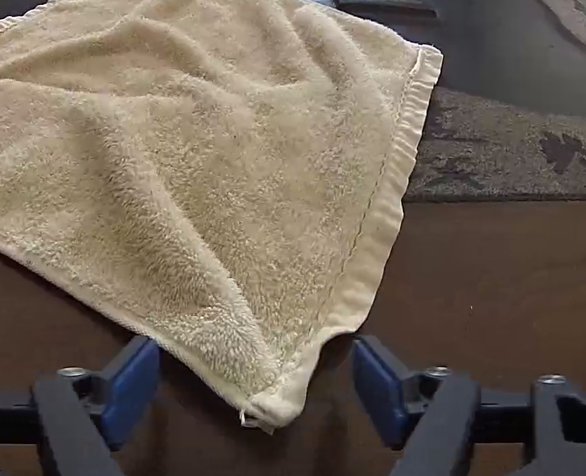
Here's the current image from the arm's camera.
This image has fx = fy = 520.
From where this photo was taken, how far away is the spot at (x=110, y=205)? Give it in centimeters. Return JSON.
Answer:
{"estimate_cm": 21.2}
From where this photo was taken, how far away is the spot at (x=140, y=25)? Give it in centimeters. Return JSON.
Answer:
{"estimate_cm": 32.1}
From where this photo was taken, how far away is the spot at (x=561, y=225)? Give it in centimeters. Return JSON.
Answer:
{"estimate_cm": 25.2}
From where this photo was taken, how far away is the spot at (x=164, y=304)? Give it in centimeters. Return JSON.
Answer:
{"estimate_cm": 18.5}
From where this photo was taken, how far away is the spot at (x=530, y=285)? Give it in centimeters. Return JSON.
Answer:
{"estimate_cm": 22.3}
